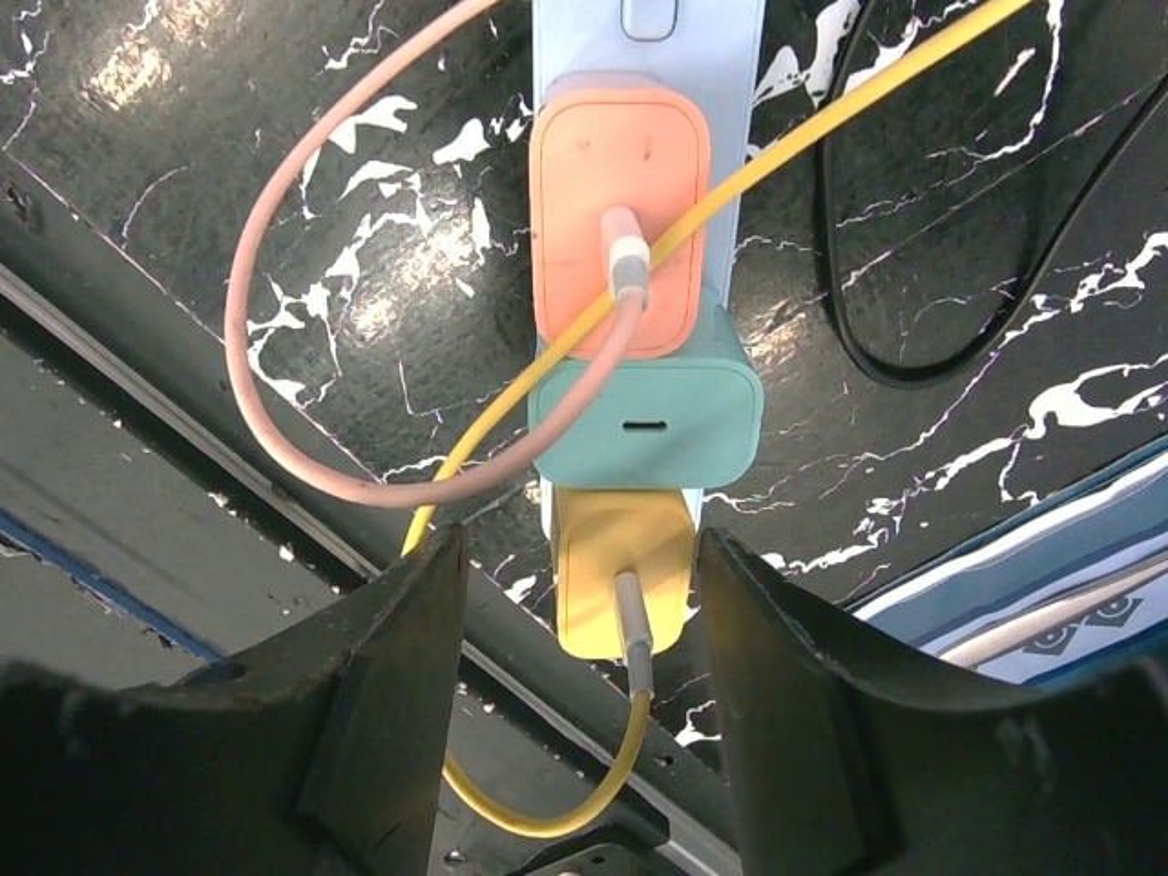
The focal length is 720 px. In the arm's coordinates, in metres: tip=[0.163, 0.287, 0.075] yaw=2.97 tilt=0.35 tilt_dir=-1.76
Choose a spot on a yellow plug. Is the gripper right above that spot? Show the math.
Yellow plug: pixel (610, 533)
Going straight down, the gripper lands at: (582, 538)
Offset right in the picture ~ 0.006 m
Offset up in the picture ~ 0.005 m
Picture right, in the arm's axes = (cos(yaw), sin(yaw)) = (cos(2.97), sin(2.97)) = (-0.985, 0.171)
Picture up, in the arm's axes = (-sin(yaw), cos(yaw)) = (-0.171, -0.985)
Move = offset right * picture right + offset up * picture up = 0.006 * (-0.985, 0.171) + 0.005 * (-0.171, -0.985) = (-0.007, -0.004) m
New position = tip + move = (0.163, 0.287) + (-0.007, -0.004) = (0.156, 0.283) m
Length of the move = sqrt((-0.007)**2 + (-0.004)**2) = 0.008 m
Lined up (within 0.02 m)? 0.008 < 0.02, so yes
